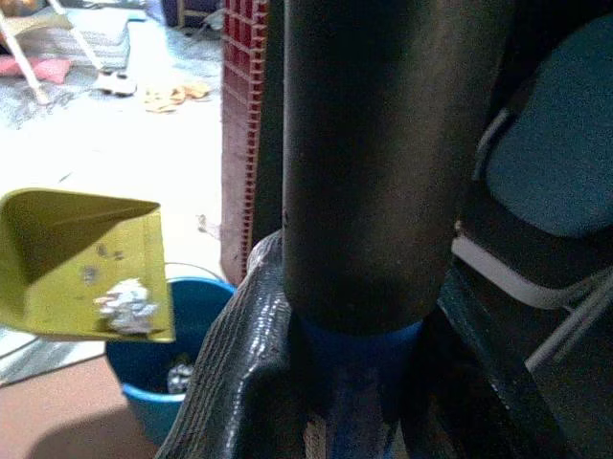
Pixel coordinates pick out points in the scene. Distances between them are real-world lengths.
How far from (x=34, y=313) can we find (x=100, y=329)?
0.098 meters

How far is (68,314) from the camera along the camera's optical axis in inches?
23.59

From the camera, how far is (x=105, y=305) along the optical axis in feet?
1.947

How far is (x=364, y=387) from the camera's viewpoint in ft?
0.215

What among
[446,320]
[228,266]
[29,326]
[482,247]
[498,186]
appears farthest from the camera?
[228,266]

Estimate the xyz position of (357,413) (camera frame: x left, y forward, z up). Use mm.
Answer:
(-9, 70, -34)

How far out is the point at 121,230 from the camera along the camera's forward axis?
0.691 meters

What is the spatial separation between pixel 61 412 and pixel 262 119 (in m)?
0.718

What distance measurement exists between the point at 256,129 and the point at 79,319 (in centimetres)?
45.9

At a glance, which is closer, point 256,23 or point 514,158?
point 256,23

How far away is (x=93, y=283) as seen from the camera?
24.84 inches

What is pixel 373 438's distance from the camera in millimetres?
75

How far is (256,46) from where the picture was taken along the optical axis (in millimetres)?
682

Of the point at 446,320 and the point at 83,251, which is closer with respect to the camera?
the point at 446,320

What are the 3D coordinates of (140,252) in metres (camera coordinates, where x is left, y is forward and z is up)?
(0.296, 0.681, -0.051)

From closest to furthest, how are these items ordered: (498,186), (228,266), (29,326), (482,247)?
(29,326) → (482,247) → (498,186) → (228,266)

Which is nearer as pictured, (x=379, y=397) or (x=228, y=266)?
(x=379, y=397)

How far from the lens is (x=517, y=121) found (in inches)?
34.76

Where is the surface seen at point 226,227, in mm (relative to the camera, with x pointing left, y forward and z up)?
(223, 1051, -9)

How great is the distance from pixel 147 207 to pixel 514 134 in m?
0.801

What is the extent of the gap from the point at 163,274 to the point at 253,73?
1.297 ft

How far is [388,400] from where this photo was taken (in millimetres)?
69

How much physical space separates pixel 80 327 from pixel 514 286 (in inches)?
27.96
